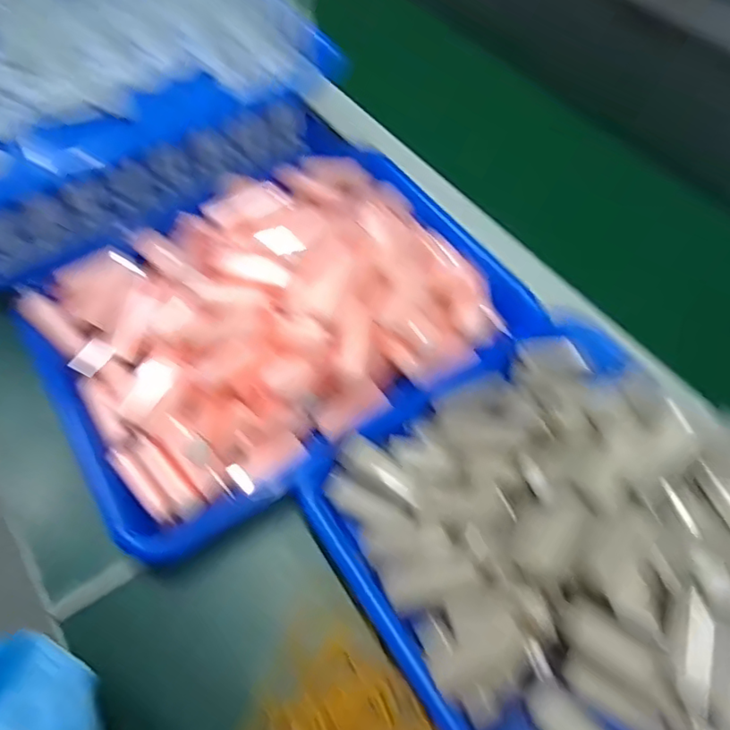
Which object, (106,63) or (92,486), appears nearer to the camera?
(92,486)

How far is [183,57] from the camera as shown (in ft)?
1.53

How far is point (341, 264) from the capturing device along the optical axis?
1.251 ft

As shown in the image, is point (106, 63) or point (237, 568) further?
point (106, 63)

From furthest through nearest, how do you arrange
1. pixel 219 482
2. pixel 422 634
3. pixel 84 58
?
pixel 84 58 > pixel 219 482 > pixel 422 634

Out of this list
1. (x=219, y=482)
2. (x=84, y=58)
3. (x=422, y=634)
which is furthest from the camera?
(x=84, y=58)

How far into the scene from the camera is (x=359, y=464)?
0.37 meters

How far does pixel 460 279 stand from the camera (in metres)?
0.43

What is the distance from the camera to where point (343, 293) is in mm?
378

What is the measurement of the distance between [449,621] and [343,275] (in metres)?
0.21

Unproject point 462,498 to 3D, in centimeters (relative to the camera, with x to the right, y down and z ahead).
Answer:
(5.6, 7.9, 35.0)

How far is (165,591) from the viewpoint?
35.4cm

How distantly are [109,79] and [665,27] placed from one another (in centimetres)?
106.5

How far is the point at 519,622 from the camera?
30.6 centimetres

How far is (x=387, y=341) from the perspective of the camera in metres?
0.39

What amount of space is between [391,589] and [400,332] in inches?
6.38

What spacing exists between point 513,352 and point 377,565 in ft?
0.58

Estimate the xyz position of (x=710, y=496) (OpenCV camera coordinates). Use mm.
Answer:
(187, 72, 335)

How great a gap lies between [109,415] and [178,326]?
0.248 ft

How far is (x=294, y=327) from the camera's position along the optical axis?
372 millimetres

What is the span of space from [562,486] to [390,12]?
0.40 m

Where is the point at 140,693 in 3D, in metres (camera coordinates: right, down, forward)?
(-0.132, 0.193, 0.331)

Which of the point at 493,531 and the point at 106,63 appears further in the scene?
the point at 106,63
